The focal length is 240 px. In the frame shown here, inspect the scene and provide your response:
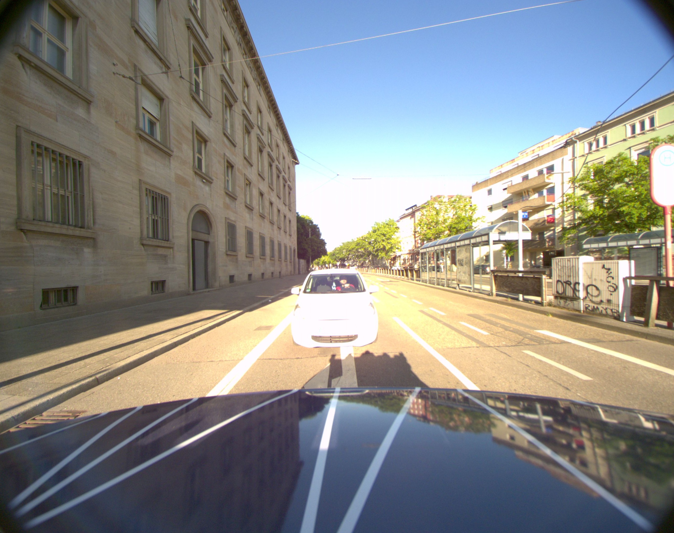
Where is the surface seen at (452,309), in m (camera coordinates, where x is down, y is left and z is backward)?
(1.42, -4.03, -8.37)

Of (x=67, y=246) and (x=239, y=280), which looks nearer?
(x=67, y=246)

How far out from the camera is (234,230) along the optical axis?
16.7 meters

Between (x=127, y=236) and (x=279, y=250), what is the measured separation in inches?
812

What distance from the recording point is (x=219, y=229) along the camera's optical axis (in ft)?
48.1

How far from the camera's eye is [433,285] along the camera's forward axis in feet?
54.0

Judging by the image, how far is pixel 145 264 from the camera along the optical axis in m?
9.10

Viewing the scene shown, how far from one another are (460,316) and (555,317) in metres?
2.26

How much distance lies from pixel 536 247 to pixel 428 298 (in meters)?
29.8

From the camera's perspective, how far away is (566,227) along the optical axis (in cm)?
2465

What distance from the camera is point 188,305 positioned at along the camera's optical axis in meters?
9.69

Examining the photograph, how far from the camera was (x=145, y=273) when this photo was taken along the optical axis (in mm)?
9112

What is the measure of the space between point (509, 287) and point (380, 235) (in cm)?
6087

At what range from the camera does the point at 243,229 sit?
18.4 m

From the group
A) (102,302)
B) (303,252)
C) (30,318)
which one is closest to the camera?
(30,318)

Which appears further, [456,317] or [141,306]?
[141,306]

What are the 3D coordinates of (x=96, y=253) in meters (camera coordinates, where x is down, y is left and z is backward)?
(-0.48, 7.45, -7.30)

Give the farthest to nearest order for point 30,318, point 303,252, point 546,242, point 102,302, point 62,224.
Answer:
1. point 303,252
2. point 546,242
3. point 102,302
4. point 62,224
5. point 30,318

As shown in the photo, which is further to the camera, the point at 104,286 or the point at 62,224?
the point at 104,286

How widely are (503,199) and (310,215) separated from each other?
4154 cm

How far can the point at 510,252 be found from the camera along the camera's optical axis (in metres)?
31.9

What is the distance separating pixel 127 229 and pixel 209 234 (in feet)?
18.7

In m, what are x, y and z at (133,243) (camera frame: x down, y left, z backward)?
(-0.91, 7.43, -8.59)
